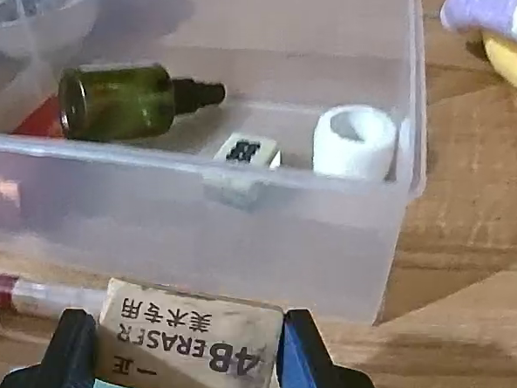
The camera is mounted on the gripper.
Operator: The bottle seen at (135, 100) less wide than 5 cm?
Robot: Yes
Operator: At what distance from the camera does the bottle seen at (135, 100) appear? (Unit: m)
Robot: 0.265
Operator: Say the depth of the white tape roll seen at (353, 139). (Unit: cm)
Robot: 25.3
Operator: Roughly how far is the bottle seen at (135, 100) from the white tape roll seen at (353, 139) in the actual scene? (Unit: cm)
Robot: 10.9
